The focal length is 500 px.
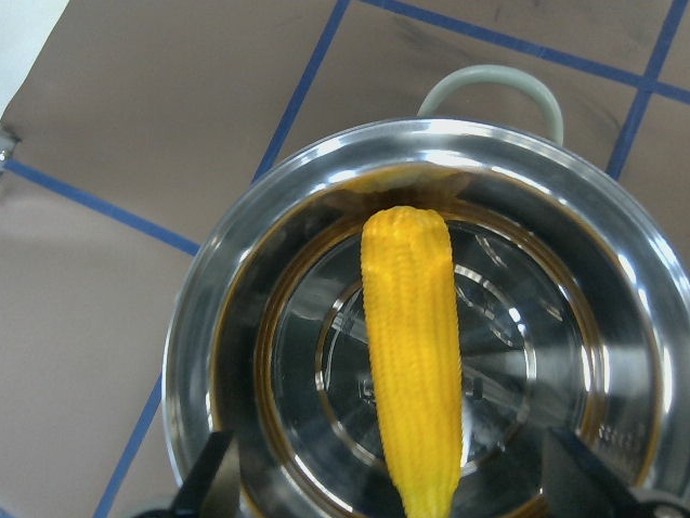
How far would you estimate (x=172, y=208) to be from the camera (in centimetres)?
37.7

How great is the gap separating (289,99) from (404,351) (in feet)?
0.735

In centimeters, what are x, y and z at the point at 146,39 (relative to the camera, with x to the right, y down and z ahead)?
(-16.1, -17.9, 40.8)

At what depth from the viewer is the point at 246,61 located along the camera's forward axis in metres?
0.389

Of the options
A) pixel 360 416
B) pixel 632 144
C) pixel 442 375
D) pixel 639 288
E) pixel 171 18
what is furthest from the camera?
pixel 171 18

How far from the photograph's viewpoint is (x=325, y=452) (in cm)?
28.5

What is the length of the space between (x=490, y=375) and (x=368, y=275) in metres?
0.100

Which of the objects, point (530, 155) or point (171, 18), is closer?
point (530, 155)

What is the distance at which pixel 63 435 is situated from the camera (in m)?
0.359

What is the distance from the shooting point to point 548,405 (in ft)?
0.899

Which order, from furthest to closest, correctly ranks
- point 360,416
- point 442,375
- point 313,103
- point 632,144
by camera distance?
1. point 313,103
2. point 632,144
3. point 360,416
4. point 442,375

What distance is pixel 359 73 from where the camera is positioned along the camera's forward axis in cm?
37.1

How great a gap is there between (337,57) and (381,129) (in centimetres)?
18.4

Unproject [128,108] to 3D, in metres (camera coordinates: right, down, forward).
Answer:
(-0.172, -0.119, 0.399)

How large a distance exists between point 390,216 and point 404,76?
0.162 m

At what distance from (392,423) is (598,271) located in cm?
11.9

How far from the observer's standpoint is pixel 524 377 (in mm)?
285

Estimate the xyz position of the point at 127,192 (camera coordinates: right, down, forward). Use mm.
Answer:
(-167, -51, 386)

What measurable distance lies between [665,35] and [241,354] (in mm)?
349

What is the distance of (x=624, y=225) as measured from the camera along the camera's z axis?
201 millimetres

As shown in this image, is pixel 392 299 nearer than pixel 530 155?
No

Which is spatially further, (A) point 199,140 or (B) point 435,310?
(A) point 199,140

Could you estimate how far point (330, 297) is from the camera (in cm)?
29.5
